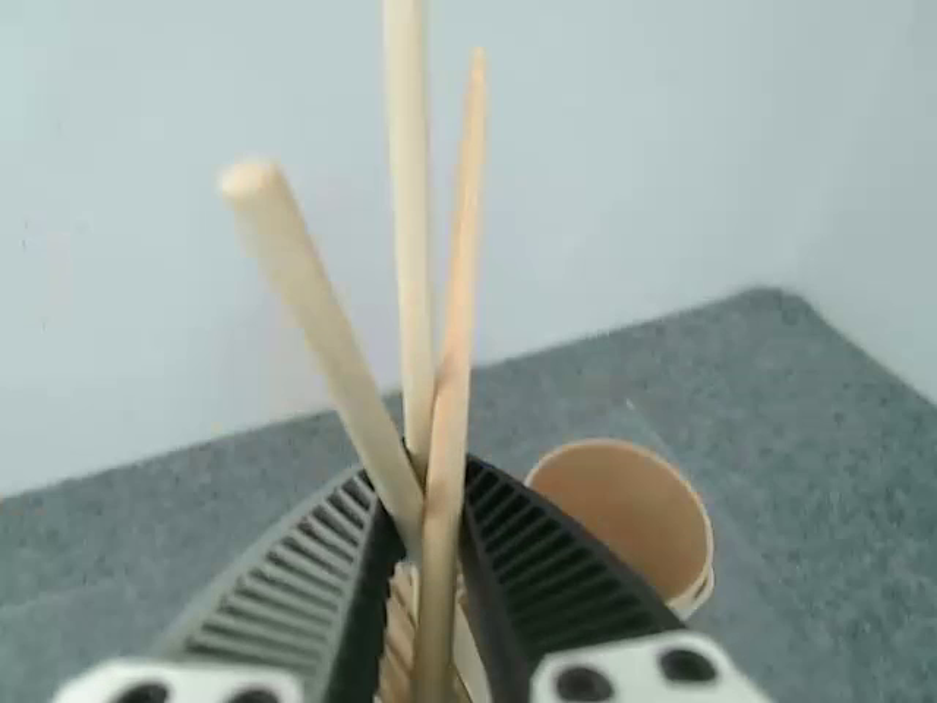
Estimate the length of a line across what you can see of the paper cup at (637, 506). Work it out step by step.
True size ≈ 7.6 cm
Edges: (565, 444), (713, 572)
Size in the image = √((713 − 565)² + (572 − 444)²) = 196 px
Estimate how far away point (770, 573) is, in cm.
47.2
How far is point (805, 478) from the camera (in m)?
0.546
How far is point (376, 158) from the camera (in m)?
0.427
